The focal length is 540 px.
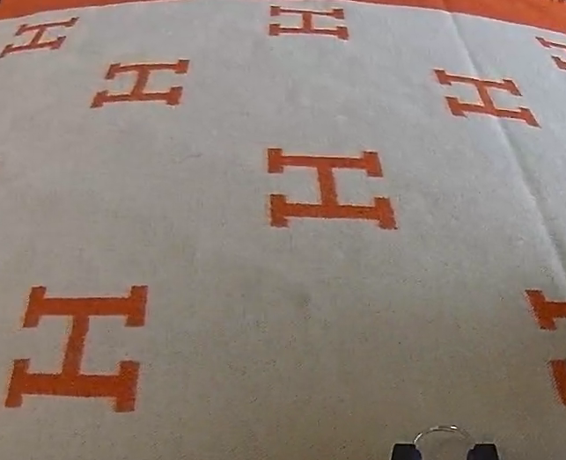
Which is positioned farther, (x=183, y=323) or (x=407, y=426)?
(x=183, y=323)

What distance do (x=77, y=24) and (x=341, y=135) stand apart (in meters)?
0.21

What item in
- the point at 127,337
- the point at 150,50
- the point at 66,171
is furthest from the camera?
the point at 150,50

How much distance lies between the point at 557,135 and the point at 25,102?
0.27 m

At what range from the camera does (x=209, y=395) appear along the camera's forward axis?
150 mm

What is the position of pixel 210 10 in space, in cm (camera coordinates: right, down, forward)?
(-5.2, -13.8, 32.2)

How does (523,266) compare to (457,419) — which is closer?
(457,419)

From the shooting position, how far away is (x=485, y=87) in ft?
0.87

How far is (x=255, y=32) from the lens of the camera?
11.80 inches

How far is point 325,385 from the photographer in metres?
0.15

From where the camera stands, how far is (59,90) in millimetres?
264

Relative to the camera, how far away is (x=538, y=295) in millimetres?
172

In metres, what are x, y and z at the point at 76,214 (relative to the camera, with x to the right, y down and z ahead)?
(-0.081, -0.009, 0.201)

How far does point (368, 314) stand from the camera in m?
0.17

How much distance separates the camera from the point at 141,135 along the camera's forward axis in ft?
0.76

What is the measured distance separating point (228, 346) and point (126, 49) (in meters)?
0.20

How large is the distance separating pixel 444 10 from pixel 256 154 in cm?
19.8

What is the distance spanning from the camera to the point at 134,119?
24.2 centimetres

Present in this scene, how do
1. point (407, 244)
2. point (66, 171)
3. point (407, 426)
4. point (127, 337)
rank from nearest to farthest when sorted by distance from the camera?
point (407, 426) < point (127, 337) < point (407, 244) < point (66, 171)

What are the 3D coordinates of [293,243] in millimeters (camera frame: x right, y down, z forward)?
(4, 5, 188)

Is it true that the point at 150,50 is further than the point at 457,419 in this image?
Yes

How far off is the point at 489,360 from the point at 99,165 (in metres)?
0.17

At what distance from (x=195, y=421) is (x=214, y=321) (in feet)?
0.11
